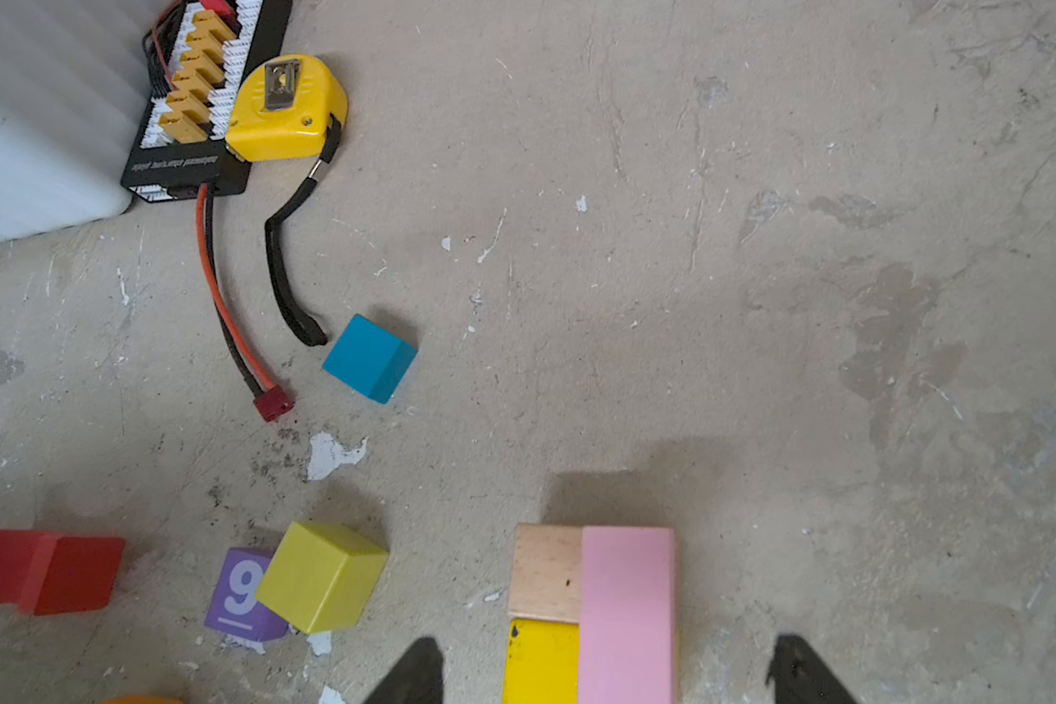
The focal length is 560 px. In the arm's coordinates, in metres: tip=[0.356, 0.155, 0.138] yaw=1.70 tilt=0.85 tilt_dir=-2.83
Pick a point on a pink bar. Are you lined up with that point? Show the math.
Pink bar: at (627, 633)
Spot straight below the gripper: (652, 630)
Offset right in the picture ≈ -0.008 m
Offset up in the picture ≈ -0.001 m
Picture right, in the arm's axes = (cos(yaw), sin(yaw)) = (cos(1.70), sin(1.70)) = (-0.129, 0.992)
Picture up, in the arm's axes = (-sin(yaw), cos(yaw)) = (-0.992, -0.129)
Move = offset right · picture right + offset up · picture up = -0.008 · (-0.129, 0.992) + (-0.001) · (-0.992, -0.129) = (0.002, -0.008) m
Goal = tip + move = (0.356, 0.155) + (0.002, -0.008) = (0.358, 0.147) m
Length of the move = √(0.002² + (-0.008)²) = 0.008 m
Lined up (within 0.02 m)? 0.008 < 0.02, so yes
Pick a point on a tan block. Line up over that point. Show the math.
Tan block: at (545, 572)
Spot straight below the gripper: (652, 630)
Offset right in the picture ≈ -0.039 m
Offset up in the picture ≈ 0.016 m
Picture right, in the arm's axes = (cos(yaw), sin(yaw)) = (cos(1.70), sin(1.70)) = (-0.129, 0.992)
Picture up, in the arm's axes = (-sin(yaw), cos(yaw)) = (-0.992, -0.129)
Move = offset right · picture right + offset up · picture up = -0.039 · (-0.129, 0.992) + 0.016 · (-0.992, -0.129) = (-0.011, -0.041) m
Goal = tip + move = (0.356, 0.155) + (-0.011, -0.041) = (0.345, 0.114) m
Length of the move = √((-0.011)² + (-0.041)²) = 0.042 m
Lined up before the move (within 0.02 m)? 0.042 ≥ 0.02, so no
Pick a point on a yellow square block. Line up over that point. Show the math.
Yellow square block: at (541, 670)
Spot straight below the gripper: (652, 630)
Offset right in the picture ≈ -0.040 m
Offset up in the picture ≈ -0.013 m
Picture right, in the arm's axes = (cos(yaw), sin(yaw)) = (cos(1.70), sin(1.70)) = (-0.129, 0.992)
Picture up, in the arm's axes = (-sin(yaw), cos(yaw)) = (-0.992, -0.129)
Move = offset right · picture right + offset up · picture up = -0.040 · (-0.129, 0.992) + (-0.013) · (-0.992, -0.129) = (0.018, -0.038) m
Goal = tip + move = (0.356, 0.155) + (0.018, -0.038) = (0.374, 0.117) m
Length of the move = √(0.018² + (-0.038)²) = 0.042 m
Lined up before the move (within 0.02 m)? 0.042 ≥ 0.02, so no
